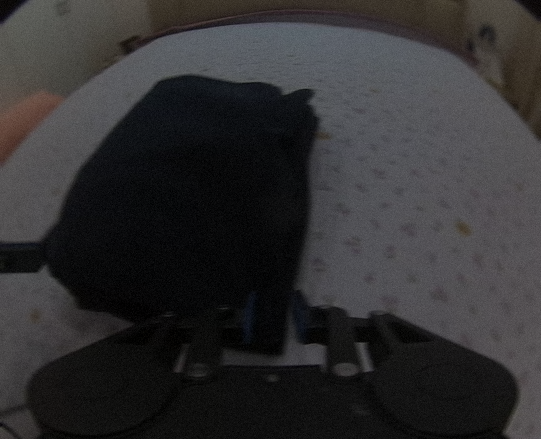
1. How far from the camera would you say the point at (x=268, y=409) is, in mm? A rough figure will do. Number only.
45
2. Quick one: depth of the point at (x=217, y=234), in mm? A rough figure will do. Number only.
167
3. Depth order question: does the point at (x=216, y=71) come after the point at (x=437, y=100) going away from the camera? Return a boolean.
True
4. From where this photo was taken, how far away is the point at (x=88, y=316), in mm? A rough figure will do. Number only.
198
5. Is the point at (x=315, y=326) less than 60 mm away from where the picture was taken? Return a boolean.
False
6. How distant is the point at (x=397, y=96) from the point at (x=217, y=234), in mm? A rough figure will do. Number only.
521
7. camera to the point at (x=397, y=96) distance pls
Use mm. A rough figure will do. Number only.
450
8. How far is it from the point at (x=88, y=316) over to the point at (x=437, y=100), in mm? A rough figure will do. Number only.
778
